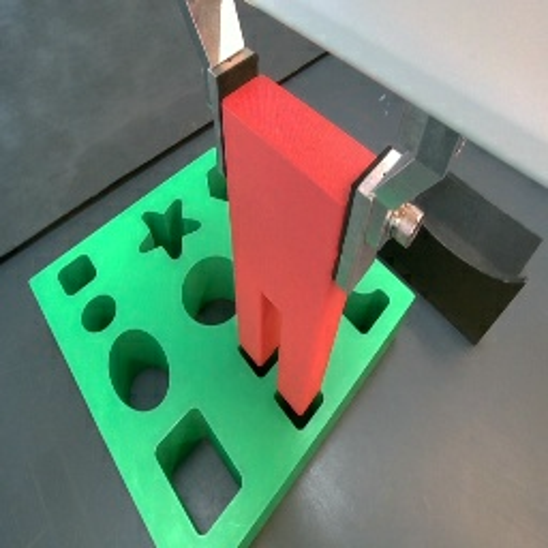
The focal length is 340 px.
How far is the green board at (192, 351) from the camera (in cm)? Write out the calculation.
Physical size ≈ 24.4 cm
Opposite edges: (59, 259), (319, 440)
Apparent size = √((319 - 59)² + (440 - 259)²) = 317 px
Distance from the camera = focal length · physical size / apparent size = 340 · 24.4 / 317 = 26.2 cm
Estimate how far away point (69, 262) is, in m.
0.289
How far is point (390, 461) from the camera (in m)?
0.265
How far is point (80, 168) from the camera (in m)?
0.378
